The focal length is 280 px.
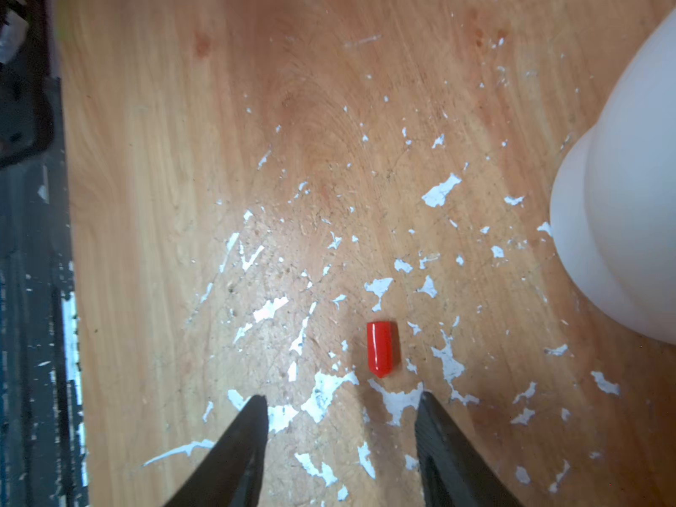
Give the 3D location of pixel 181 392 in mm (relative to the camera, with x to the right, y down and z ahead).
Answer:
(-87, 72, 162)

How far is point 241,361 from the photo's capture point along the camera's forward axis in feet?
0.51

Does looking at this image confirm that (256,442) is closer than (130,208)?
Yes

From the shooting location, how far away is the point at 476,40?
0.480ft

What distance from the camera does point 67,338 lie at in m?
0.19

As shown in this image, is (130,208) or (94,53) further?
(94,53)

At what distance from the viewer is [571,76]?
134 millimetres

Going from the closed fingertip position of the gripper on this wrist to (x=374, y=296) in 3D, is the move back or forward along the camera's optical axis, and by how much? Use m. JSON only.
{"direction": "forward", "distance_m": 0.048}

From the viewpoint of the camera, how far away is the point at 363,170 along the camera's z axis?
0.500ft

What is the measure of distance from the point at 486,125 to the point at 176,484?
239 mm

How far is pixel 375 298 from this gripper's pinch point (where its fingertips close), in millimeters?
57

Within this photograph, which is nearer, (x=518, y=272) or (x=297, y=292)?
(x=518, y=272)

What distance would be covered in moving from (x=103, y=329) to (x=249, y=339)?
99 mm

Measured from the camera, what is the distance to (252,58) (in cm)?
17.6

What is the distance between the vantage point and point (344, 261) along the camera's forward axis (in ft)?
0.49

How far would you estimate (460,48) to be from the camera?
0.15m

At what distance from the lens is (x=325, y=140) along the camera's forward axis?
159 mm

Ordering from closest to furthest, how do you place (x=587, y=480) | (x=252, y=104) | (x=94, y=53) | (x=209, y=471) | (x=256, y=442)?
(x=209, y=471) < (x=256, y=442) < (x=587, y=480) < (x=252, y=104) < (x=94, y=53)

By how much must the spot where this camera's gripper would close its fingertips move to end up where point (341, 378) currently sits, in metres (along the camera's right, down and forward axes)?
(0.000, 0.009, 0.047)

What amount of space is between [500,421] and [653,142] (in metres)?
0.11

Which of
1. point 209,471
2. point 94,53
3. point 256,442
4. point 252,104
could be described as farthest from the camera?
point 94,53

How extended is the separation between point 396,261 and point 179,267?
0.13 metres

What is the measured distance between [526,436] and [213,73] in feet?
0.82

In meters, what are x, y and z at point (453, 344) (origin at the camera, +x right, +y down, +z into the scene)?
(0.055, 0.040, 0.133)

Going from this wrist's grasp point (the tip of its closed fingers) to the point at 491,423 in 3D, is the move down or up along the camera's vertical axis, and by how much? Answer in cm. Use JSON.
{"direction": "down", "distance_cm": 2.2}

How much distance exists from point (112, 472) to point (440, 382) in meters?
0.19

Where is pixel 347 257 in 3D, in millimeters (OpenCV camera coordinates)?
(5, 2, 149)
